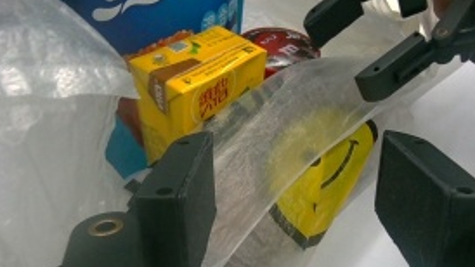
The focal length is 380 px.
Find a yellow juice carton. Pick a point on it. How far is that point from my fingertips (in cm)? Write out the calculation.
Where the fingertips would meet: pixel (306, 193), depth ≈ 11.2 cm
Yellow juice carton: pixel (195, 75), depth ≈ 18.6 cm
Forward = object depth - fingertip depth = 18.6 - 11.2 = 7.4 cm
Right of the fingertips ≈ -4.8 cm
Down from the fingertips ≈ -5.4 cm
Total distance = √(forward² + right² + down²) = √(7.4² + (-4.8)² + (-5.4)²) = 10.3 cm
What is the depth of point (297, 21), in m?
0.33
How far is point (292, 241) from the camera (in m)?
0.18
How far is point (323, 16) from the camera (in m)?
0.25
